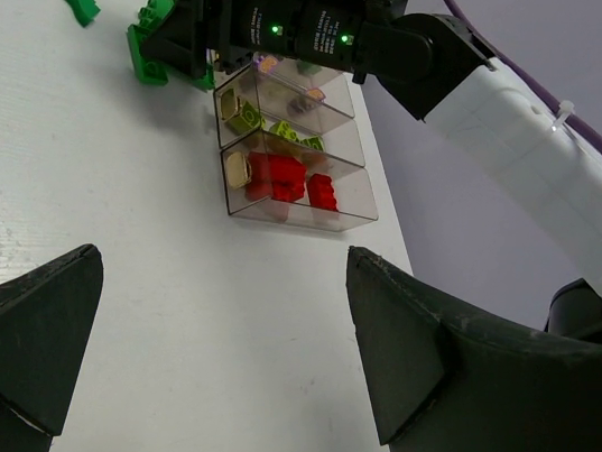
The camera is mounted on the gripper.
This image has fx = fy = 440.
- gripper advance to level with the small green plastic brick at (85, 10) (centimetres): 32.5
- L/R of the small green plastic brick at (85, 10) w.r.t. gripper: left
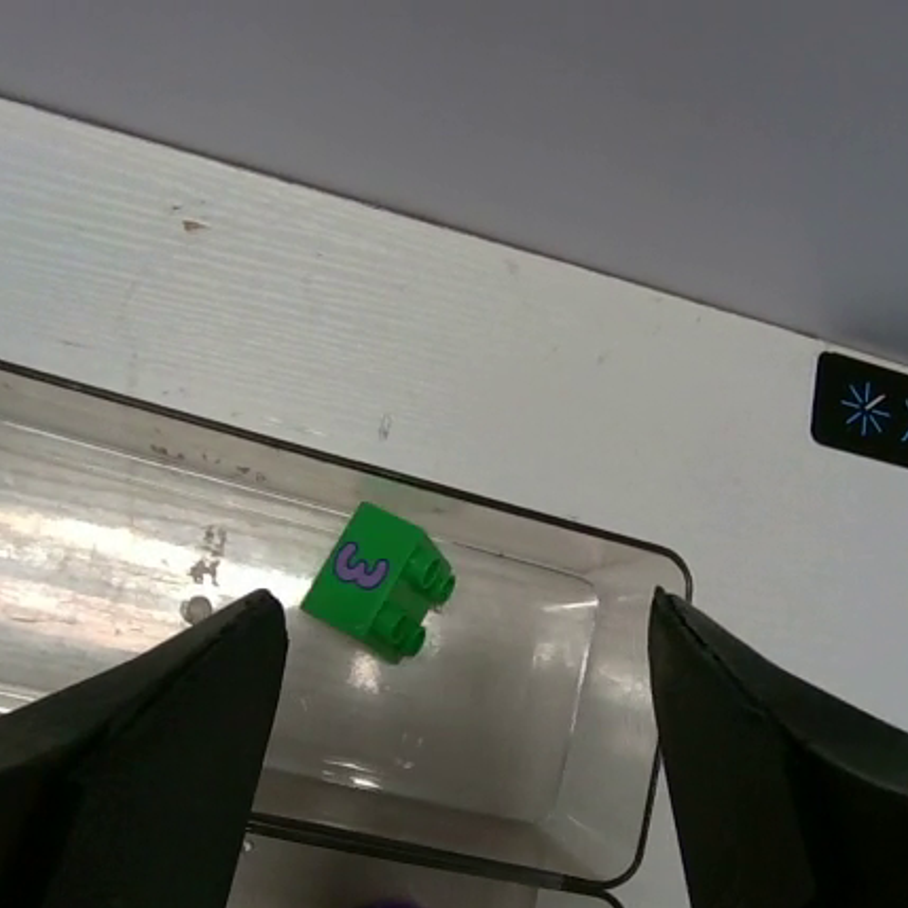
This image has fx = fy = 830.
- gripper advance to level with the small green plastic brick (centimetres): 4.4
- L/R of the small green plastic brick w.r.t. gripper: left
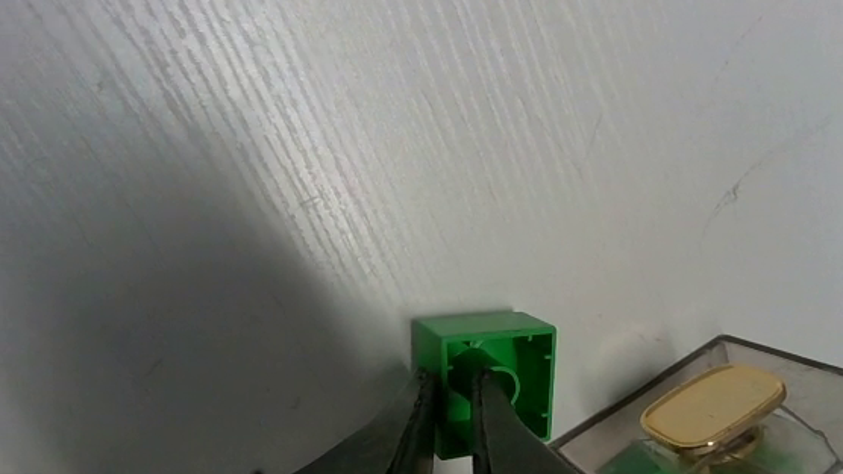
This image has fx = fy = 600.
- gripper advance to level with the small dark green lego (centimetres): 1.0
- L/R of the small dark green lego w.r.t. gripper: right
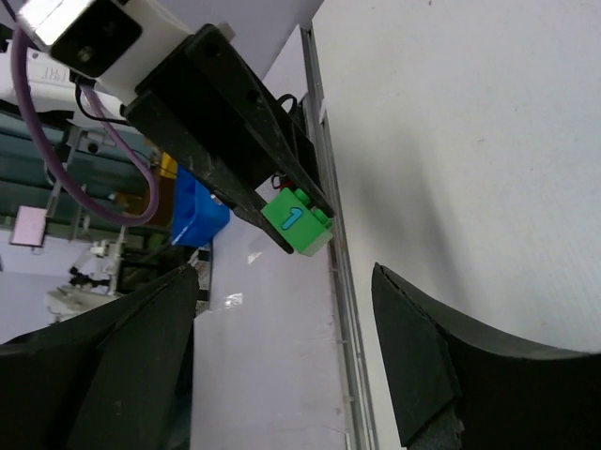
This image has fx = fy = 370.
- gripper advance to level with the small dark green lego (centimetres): 4.1
